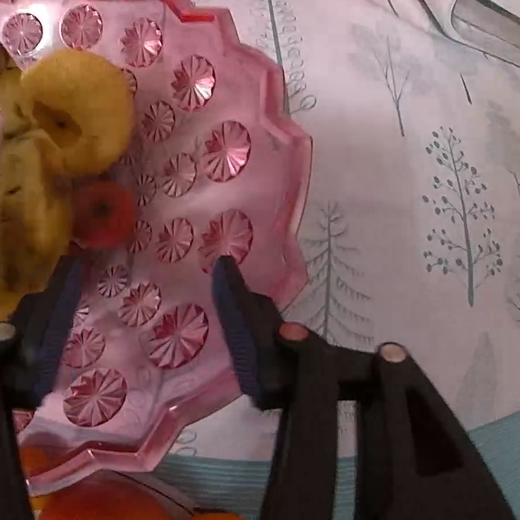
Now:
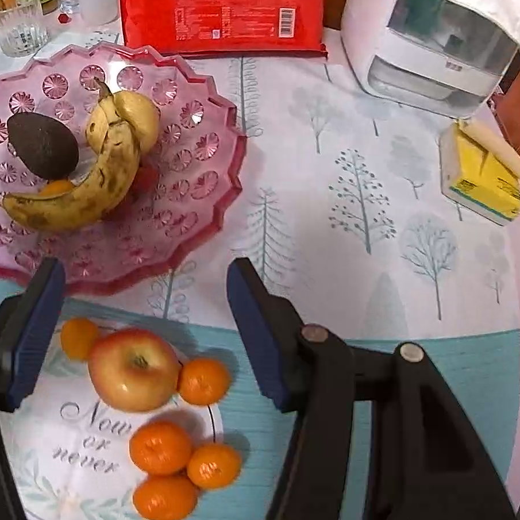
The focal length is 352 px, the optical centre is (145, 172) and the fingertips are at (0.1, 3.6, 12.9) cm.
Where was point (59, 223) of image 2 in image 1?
out of view
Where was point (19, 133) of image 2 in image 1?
out of view
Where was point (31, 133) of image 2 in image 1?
out of view
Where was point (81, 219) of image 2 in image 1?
out of view
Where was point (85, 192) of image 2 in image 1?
out of view
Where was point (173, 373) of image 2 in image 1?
out of view
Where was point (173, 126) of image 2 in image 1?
[160, 105]
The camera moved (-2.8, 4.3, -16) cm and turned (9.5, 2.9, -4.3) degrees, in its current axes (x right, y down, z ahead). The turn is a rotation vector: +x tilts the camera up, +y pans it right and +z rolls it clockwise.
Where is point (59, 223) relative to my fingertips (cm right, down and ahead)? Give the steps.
Same point in image 1: out of view, so can't triangulate
Depth ≈ 27.7 cm
Right of the camera ≈ -7.0 cm
Down from the camera ≈ 4.1 cm
Offset = (right, down, depth) - fingertips = (-7.0, 4.1, 27.7) - (0.1, 3.6, 12.9) = (-7.1, 0.5, 14.8) cm
Would closing now pinch that exact spot? no
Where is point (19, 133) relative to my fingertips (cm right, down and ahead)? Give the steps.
Same point in image 1: out of view, so can't triangulate
Depth ≈ 32.2 cm
Right of the camera ≈ -12.2 cm
Down from the camera ≈ -3.8 cm
Offset = (right, down, depth) - fingertips = (-12.2, -3.8, 32.2) - (0.1, 3.6, 12.9) = (-12.3, -7.4, 19.3) cm
Would closing now pinch that exact spot? no
